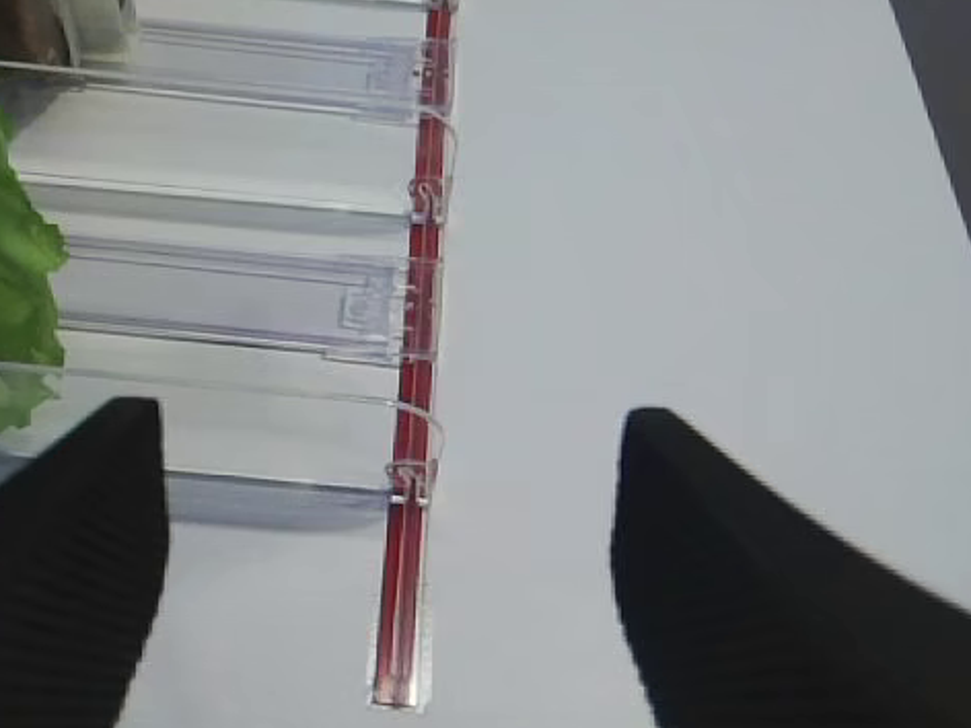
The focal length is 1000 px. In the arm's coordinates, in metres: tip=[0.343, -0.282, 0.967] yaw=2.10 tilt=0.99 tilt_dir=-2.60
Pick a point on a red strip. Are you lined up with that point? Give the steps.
Red strip: at (396, 683)
Spot straight below the gripper: (401, 721)
Error right in the image ≈ -0.002 m
Error up in the image ≈ 0.009 m
Image right, in the arm's axes = (cos(yaw), sin(yaw)) = (cos(2.10), sin(2.10)) = (-0.505, 0.863)
Image up, in the arm's axes = (-sin(yaw), cos(yaw)) = (-0.863, -0.505)
Move = error right × image right + error up × image up = -0.002 × (-0.505, 0.863) + 0.009 × (-0.863, -0.505) = (-0.007, -0.006) m
Goal = tip + move = (0.343, -0.282) + (-0.007, -0.006) = (0.336, -0.288) m
Distance to move = √((-0.007)² + (-0.006)²) = 0.009 m
Lined up (within 0.02 m)? 0.009 < 0.02, so yes
